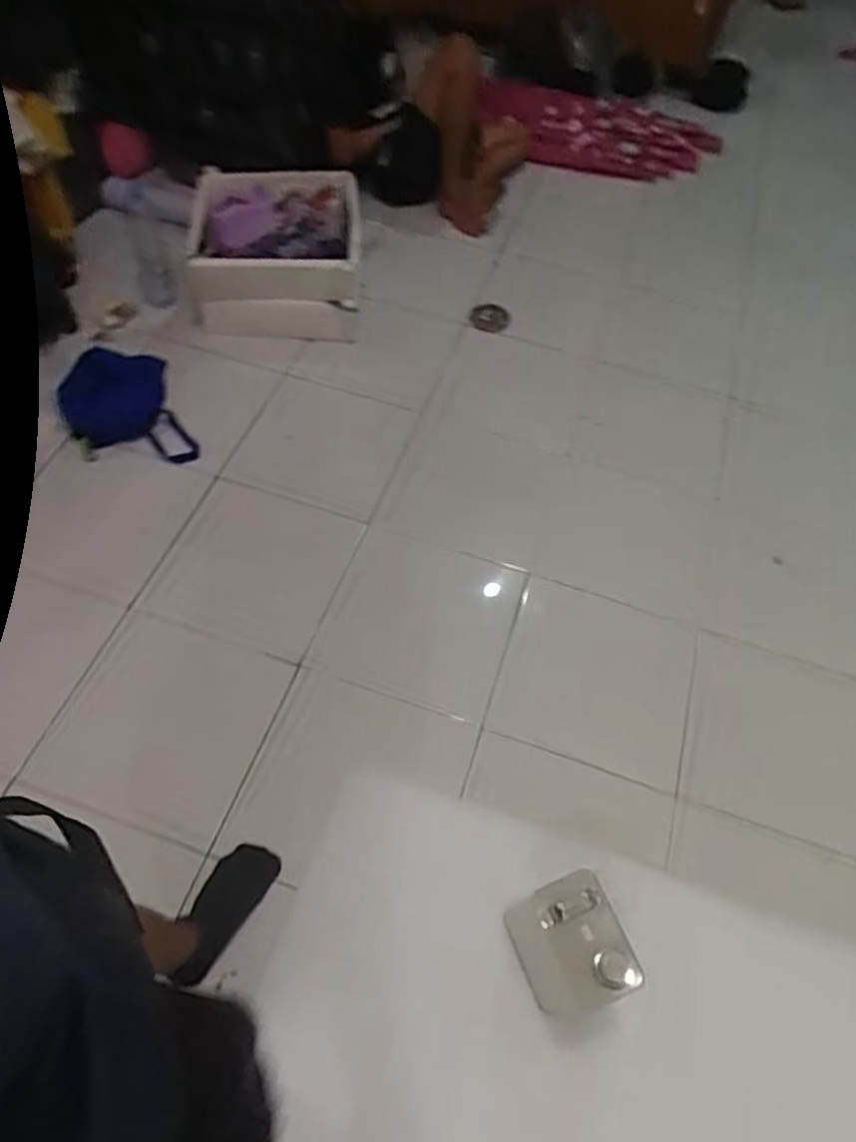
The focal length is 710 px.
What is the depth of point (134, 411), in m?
1.729
